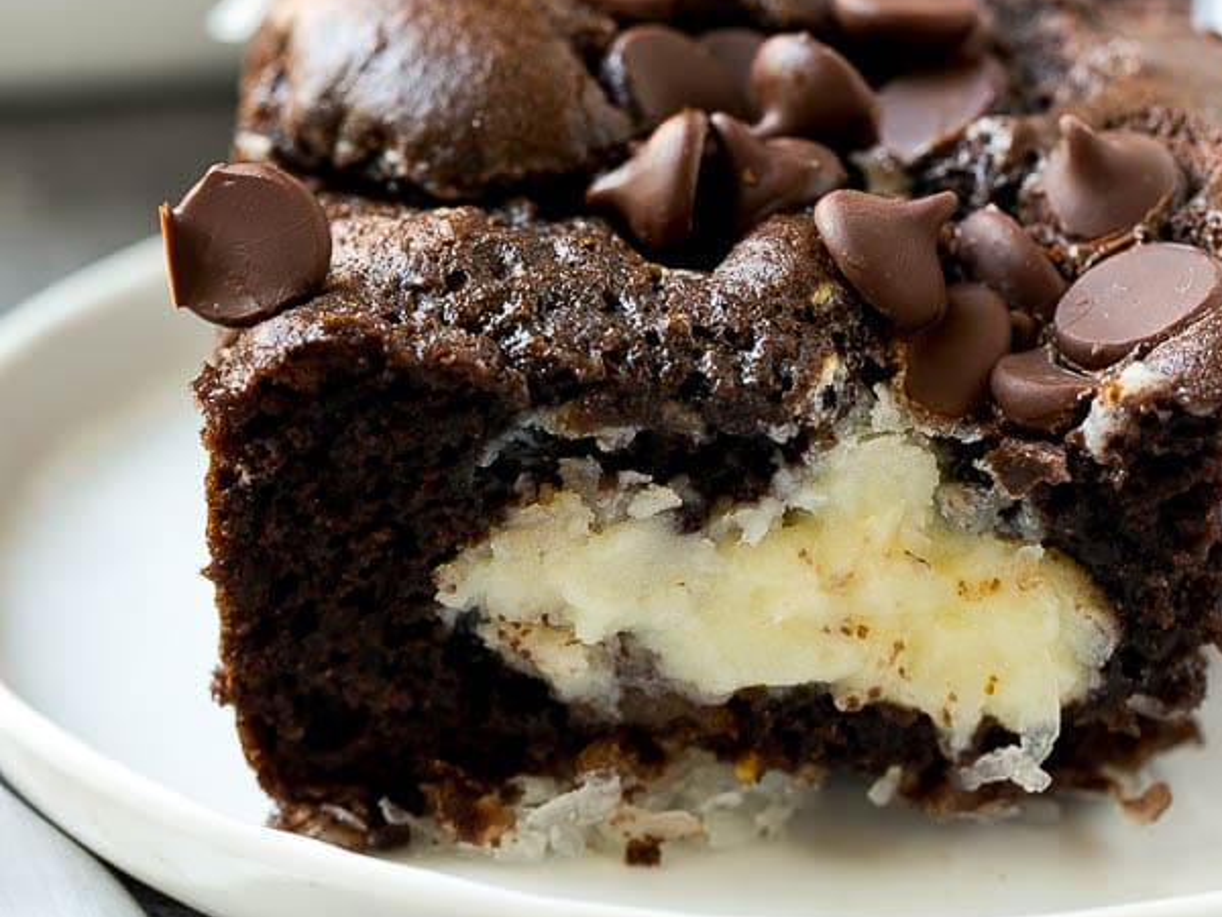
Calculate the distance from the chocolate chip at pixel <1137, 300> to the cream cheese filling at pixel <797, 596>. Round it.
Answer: roughly 3 cm
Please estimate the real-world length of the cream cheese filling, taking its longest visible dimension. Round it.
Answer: roughly 4 cm
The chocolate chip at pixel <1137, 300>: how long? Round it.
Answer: roughly 1 cm
